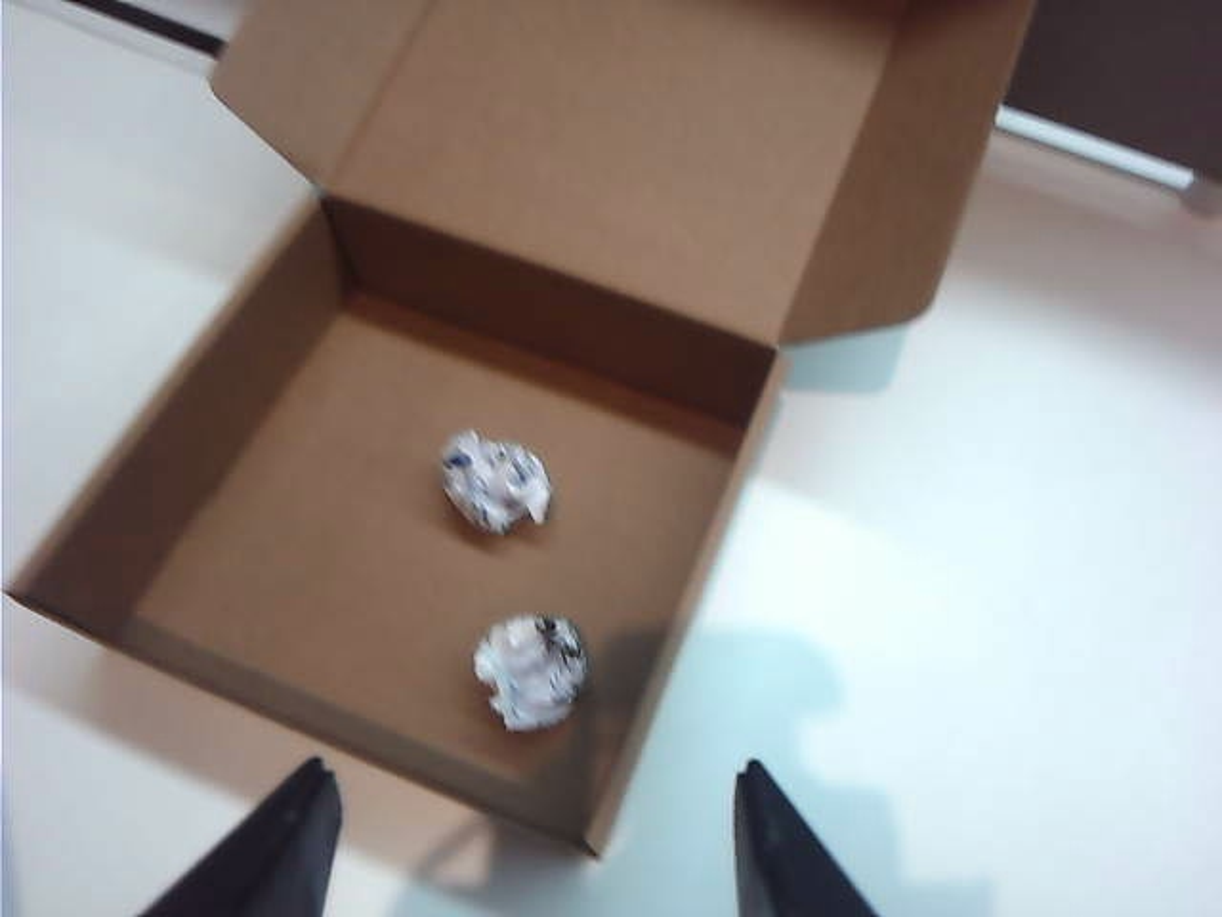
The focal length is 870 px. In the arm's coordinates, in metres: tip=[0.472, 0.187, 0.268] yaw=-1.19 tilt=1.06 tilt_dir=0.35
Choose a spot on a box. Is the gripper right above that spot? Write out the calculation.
Box: pixel (230, 499)
Going straight down, the gripper lands at: (563, 895)
Error right in the image ≈ -0.142 m
Error up in the image ≈ 0.140 m
Image right, in the arm's axes = (cos(yaw), sin(yaw)) = (cos(-1.19), sin(-1.19)) = (0.372, -0.928)
Image up, in the arm's axes = (-sin(yaw), cos(yaw)) = (0.928, 0.372)
Move = error right × image right + error up × image up = -0.142 × (0.372, -0.928) + 0.140 × (0.928, 0.372) = (0.077, 0.184) m
Goal = tip + move = (0.472, 0.187) + (0.077, 0.184) = (0.549, 0.371) m
Length of the move = √(0.077² + 0.184²) = 0.199 m
Lined up (within 0.02 m)? 0.199 ≥ 0.02, so no
